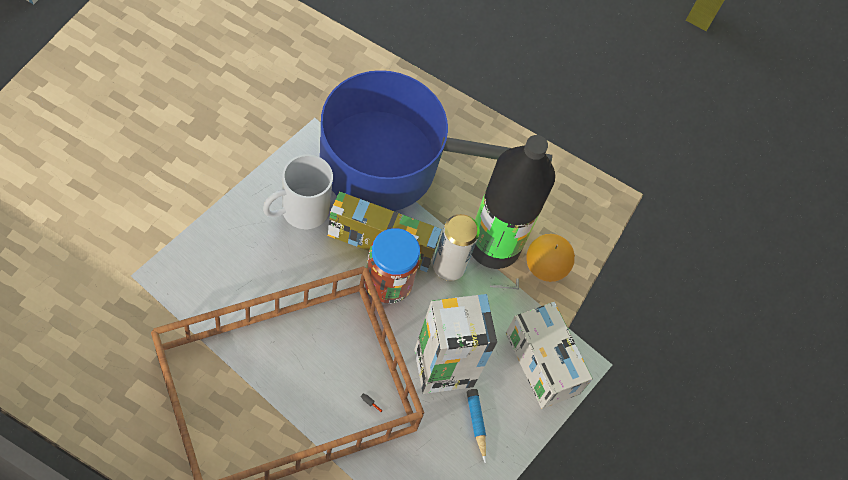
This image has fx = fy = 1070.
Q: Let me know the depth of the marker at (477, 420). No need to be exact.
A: 1.6 m.
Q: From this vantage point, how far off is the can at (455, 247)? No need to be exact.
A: 1.6 m.
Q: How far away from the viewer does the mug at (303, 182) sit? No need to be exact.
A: 1.7 m.
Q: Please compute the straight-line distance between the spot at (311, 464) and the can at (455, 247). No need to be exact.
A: 0.4 m.
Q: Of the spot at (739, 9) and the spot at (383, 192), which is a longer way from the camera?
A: The spot at (739, 9).
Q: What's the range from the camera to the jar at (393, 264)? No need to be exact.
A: 1.6 m.
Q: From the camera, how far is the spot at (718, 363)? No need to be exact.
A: 2.6 m.
